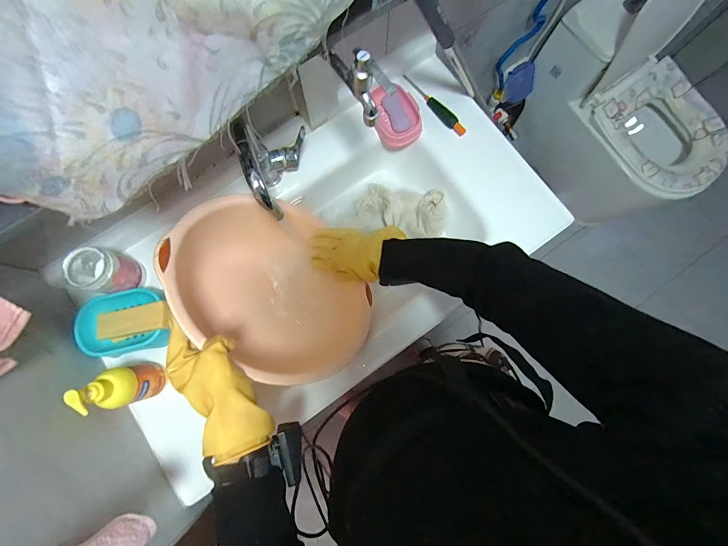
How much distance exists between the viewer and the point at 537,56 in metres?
1.146

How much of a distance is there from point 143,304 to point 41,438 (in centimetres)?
24.7

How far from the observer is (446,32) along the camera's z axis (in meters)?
0.506

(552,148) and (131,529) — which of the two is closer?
(131,529)

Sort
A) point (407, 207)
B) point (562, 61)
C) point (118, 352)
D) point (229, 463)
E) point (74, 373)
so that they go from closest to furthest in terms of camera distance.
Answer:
point (229, 463)
point (74, 373)
point (118, 352)
point (407, 207)
point (562, 61)

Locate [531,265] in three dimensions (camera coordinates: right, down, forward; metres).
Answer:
(0.193, -0.008, 0.391)

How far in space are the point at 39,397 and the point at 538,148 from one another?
1.657 metres

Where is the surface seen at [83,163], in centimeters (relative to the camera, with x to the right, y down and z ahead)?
(-21.7, -8.5, 26.2)

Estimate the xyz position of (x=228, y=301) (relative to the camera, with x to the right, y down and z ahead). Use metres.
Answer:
(-0.257, 0.053, 0.641)

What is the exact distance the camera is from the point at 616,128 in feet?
3.650

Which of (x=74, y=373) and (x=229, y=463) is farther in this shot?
(x=74, y=373)

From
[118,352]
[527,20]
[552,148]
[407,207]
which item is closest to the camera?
[118,352]

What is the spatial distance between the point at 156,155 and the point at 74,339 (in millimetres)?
475

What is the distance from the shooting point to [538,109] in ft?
4.195

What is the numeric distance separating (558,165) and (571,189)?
0.418ft

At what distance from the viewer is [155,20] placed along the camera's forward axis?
0.257m

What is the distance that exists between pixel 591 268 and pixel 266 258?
157.3 centimetres

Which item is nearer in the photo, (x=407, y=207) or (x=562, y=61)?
(x=407, y=207)

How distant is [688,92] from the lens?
1104mm

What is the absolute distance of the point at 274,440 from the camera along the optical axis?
0.429 metres

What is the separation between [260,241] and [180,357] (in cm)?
31.8

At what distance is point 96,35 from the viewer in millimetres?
236

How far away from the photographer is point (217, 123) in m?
0.340
